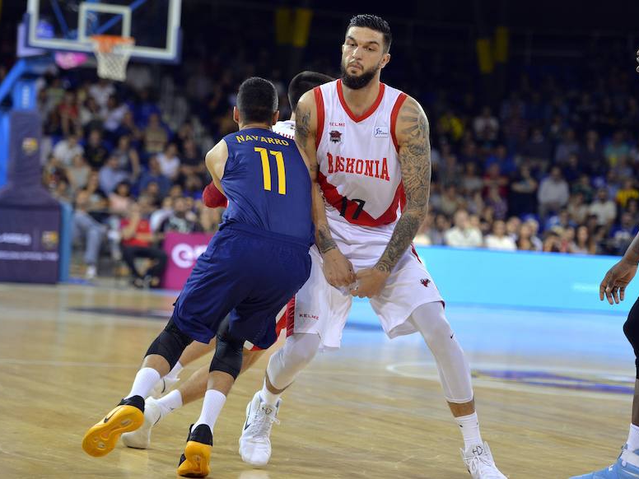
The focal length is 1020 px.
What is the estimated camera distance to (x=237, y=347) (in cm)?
500

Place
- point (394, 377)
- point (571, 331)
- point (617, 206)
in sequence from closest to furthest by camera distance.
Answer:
point (394, 377) < point (571, 331) < point (617, 206)

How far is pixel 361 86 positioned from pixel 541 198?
61.2ft

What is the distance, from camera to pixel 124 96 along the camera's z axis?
24473 millimetres

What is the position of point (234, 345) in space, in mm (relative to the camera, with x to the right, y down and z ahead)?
(-417, 518, 4987)

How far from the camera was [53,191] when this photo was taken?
743 inches

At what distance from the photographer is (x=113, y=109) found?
22.8m

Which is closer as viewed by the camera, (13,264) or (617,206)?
(13,264)

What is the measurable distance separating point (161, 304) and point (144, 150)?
28.8ft

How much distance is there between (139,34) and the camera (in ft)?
56.4

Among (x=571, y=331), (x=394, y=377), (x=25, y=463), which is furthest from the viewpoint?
(x=571, y=331)

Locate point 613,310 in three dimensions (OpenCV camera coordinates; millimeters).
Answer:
(5341, 1292, 18397)

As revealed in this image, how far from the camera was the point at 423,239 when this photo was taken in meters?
19.2

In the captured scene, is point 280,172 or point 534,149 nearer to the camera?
point 280,172

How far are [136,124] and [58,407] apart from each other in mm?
18465

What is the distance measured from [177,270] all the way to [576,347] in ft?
26.4

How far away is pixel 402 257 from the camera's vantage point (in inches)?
199

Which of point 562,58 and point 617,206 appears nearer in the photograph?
point 617,206

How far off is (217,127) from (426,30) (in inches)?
377

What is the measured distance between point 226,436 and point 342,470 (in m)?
0.98

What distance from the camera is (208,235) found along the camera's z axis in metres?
17.5

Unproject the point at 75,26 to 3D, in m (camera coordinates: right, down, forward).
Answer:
(-3.99, -3.48, 16.68)

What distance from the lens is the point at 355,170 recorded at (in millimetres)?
5146
